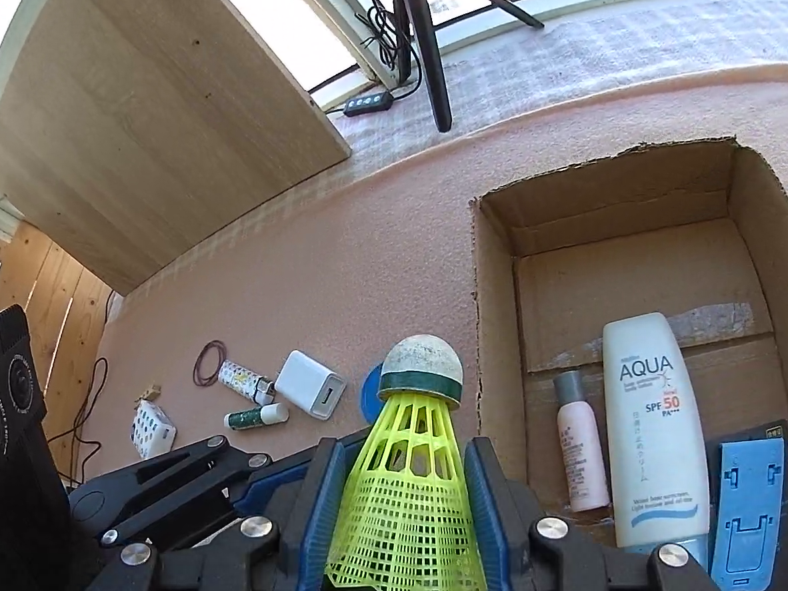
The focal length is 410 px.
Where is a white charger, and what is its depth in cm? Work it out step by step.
Position in the image: (306, 381)
Edges: (297, 406), (322, 365)
Size in the image = √((322 − 297)² + (406 − 365)²) = 48 px
True size ≈ 3.5 cm
Depth = focal length × true size ÷ size in the image = 410 × 3.5 ÷ 48 = 29.9 cm
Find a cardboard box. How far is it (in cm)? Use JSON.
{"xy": [687, 231], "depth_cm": 20.0}
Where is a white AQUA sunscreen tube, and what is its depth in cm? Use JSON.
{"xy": [658, 459], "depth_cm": 15.0}
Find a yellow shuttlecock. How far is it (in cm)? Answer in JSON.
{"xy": [402, 532], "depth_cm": 9.5}
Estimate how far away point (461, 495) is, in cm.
10.5
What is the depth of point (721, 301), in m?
0.179
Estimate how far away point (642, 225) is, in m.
0.211
